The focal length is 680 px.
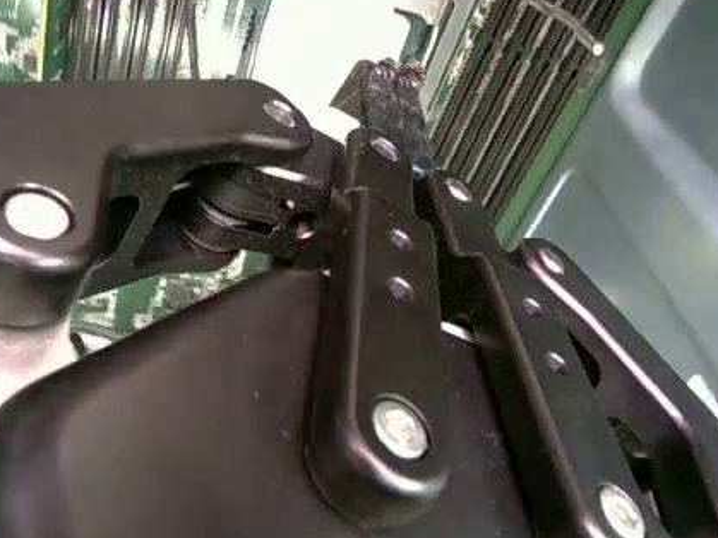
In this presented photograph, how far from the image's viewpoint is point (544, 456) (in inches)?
3.15

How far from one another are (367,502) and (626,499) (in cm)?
3.2

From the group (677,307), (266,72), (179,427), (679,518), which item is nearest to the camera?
(179,427)

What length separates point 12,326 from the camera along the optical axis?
73mm

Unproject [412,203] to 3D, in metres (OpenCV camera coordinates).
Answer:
(0.009, -0.012, 0.120)

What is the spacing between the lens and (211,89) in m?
0.109

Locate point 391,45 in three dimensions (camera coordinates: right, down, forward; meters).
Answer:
(0.010, -0.069, 0.208)

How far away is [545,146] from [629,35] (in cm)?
4.5

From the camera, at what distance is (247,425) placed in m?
0.069

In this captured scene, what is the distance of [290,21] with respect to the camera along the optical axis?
201mm

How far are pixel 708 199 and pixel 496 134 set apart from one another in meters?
0.078

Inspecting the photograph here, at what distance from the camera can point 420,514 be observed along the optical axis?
0.072 m

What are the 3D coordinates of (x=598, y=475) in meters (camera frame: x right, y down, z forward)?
(0.027, 0.023, 0.079)

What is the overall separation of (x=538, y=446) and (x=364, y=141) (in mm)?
67

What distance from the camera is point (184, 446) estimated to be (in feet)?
0.208

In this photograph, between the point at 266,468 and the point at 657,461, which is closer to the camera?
the point at 266,468

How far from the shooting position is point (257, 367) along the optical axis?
75 mm

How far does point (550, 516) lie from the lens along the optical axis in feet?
0.251

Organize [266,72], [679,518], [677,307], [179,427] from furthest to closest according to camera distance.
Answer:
[266,72], [677,307], [679,518], [179,427]

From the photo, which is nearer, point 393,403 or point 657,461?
point 393,403

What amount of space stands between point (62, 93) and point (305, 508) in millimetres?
62

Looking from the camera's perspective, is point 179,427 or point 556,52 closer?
point 179,427

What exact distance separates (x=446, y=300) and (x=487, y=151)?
13.9cm
